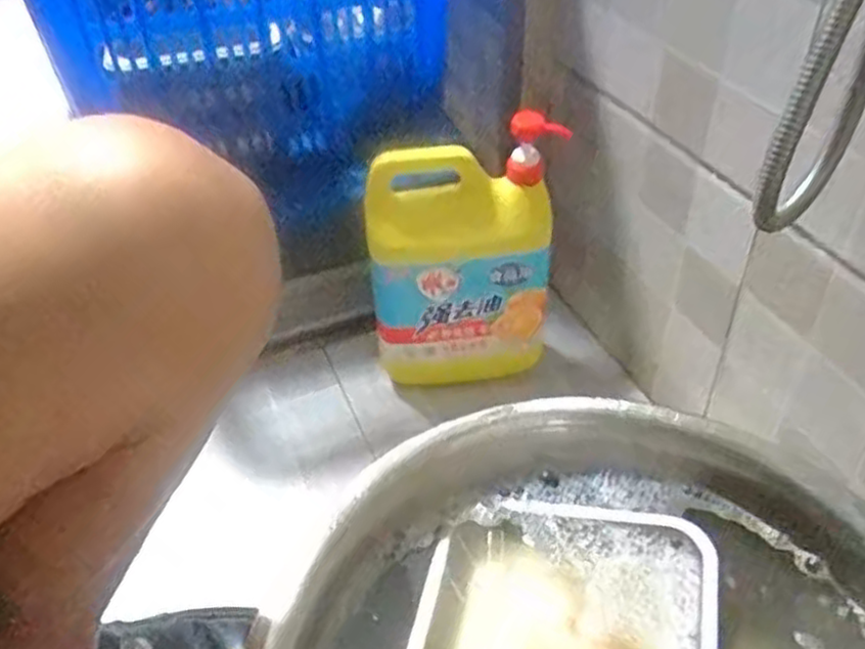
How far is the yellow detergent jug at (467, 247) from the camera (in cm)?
80.1
